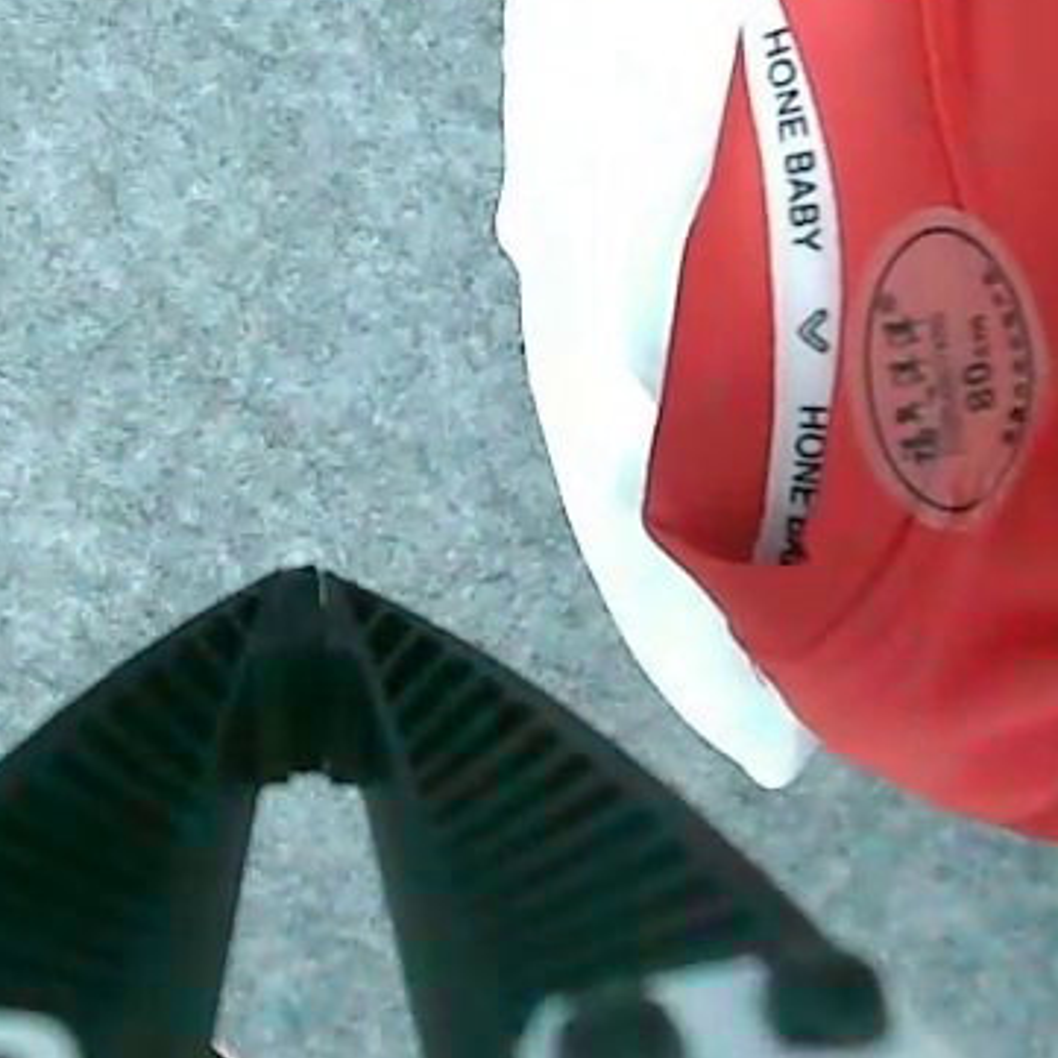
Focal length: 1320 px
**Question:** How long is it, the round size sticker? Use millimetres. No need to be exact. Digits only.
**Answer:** 36

